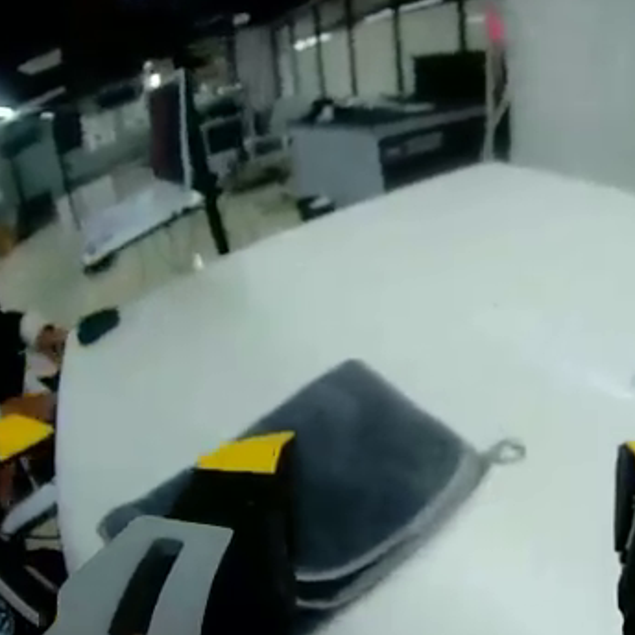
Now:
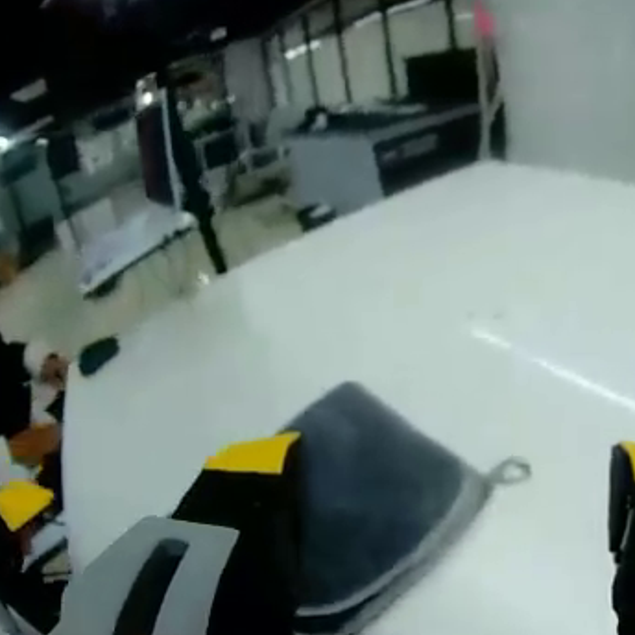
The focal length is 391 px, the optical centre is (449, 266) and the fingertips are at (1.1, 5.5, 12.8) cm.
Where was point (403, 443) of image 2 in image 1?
[403, 421]
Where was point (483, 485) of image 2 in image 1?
[480, 463]
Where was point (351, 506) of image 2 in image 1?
[349, 479]
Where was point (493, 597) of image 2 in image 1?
[487, 571]
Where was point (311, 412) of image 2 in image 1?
[313, 387]
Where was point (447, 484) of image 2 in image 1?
[445, 461]
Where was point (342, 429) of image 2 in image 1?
[343, 404]
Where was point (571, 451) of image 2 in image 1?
[567, 435]
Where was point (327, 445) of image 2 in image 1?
[327, 420]
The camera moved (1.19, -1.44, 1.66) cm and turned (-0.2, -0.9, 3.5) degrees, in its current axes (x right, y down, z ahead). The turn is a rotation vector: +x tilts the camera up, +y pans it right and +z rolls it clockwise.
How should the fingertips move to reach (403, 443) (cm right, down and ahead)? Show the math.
Same point in image 1: (403, 421)
Lens distortion: too large to triangulate
Estimated depth ≈ 29.7 cm
Right of the camera ≈ -3.8 cm
Down from the camera ≈ 14.6 cm
From the fingertips = (right, down, depth) − fingertips = (-3.8, 14.6, 29.7) − (1.1, 5.5, 12.8) = (-4.9, 9.1, 16.9) cm
Would the fingertips close on that exact spot? no
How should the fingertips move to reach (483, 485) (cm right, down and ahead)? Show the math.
Same point in image 1: (480, 463)
Lens distortion: too large to triangulate
Estimated depth ≈ 27.7 cm
Right of the camera ≈ 2.7 cm
Down from the camera ≈ 17.5 cm
From the fingertips = (right, down, depth) − fingertips = (2.7, 17.5, 27.7) − (1.1, 5.5, 12.8) = (1.6, 12.0, 14.9) cm
Would the fingertips close on that exact spot? no
